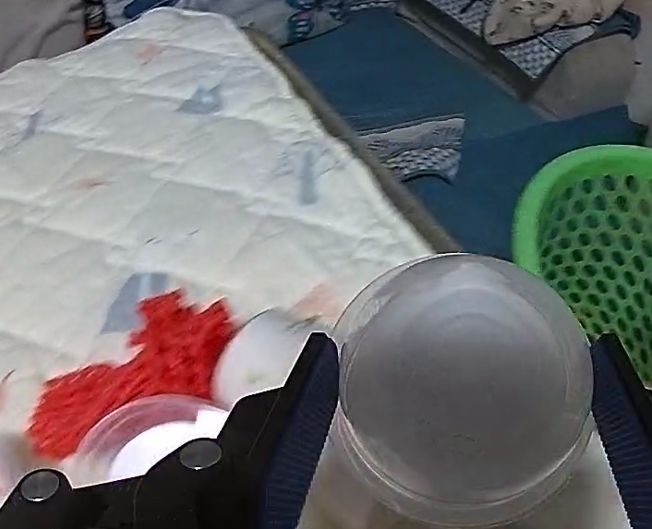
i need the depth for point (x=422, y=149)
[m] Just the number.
0.865

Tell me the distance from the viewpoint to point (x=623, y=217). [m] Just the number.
0.427

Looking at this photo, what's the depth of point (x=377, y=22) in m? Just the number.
1.247

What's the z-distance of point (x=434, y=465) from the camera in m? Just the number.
0.121

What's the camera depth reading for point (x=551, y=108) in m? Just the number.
0.967

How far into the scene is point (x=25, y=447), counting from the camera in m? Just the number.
0.240

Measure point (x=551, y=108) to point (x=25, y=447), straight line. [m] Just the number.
0.995

